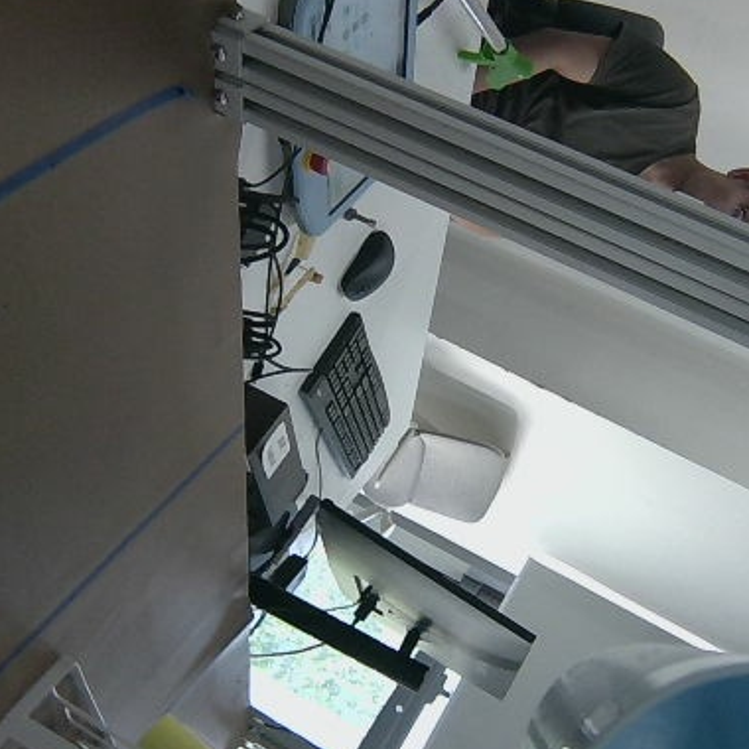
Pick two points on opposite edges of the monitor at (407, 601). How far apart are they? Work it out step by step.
Actual size ~ 30.8 cm
Endpoints: (325, 549), (516, 671)
Size in pixels = sqrt((516 - 325)**2 + (671 - 549)**2) = 227 px
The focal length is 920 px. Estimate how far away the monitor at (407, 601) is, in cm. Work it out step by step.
Depth = focal length * actual size / size in pixels = 920 * 30.8 / 227 = 124.8 cm
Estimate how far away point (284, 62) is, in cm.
55.8
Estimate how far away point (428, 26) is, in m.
1.114
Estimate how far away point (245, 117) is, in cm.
60.1
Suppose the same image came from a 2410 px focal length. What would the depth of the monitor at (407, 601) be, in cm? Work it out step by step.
Depth = focal length * actual size / size in pixels = 2410 * 30.8 / 227 = 327.0 cm
